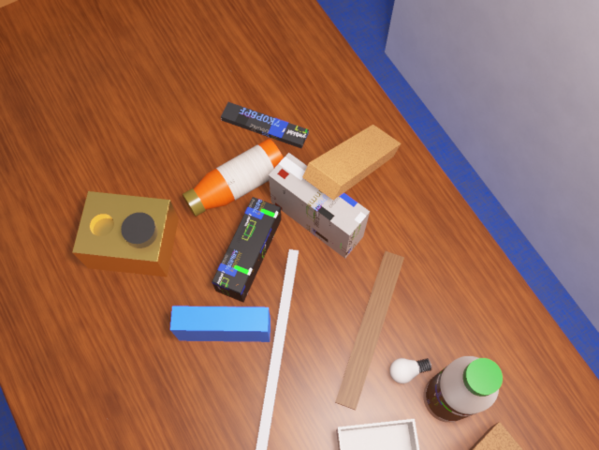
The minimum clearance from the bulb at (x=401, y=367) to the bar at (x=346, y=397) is 0.02 meters.
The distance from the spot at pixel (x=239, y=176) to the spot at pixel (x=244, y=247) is 0.08 meters.
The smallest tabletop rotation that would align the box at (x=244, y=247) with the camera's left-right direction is 68°.
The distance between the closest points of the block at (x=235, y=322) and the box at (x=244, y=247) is 0.02 meters.
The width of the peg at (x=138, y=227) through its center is 0.04 meters.
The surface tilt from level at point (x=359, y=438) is 0°.
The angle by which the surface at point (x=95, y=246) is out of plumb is 90°.
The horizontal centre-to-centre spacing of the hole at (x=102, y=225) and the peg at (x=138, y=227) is 0.04 meters.
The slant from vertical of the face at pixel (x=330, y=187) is 35°.
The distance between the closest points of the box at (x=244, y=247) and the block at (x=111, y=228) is 0.06 meters.
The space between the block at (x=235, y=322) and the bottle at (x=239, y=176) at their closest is 0.11 meters.
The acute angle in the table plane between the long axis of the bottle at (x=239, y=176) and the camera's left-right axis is 33°.
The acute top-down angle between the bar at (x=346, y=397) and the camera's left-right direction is 70°.
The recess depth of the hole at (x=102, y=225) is 0.01 meters.
